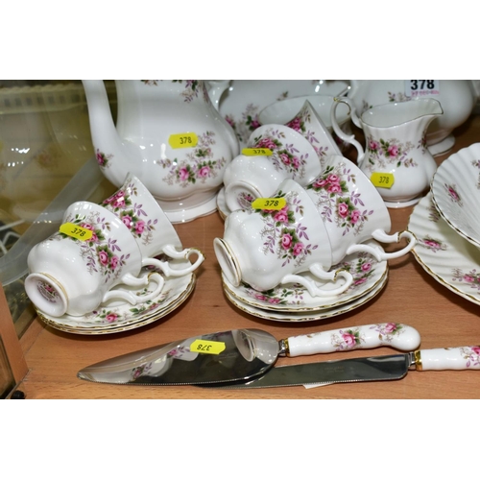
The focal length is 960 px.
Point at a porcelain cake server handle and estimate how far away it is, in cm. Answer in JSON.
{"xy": [354, 339], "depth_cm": 72.1}
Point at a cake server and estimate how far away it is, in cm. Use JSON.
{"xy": [238, 354], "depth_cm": 71.8}
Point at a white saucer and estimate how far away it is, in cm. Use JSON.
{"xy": [304, 300], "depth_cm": 75.7}
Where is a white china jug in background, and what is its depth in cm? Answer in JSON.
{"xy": [162, 141], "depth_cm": 85.8}
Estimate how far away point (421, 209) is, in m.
0.839
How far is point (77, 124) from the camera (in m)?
0.922
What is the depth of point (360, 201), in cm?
76.3
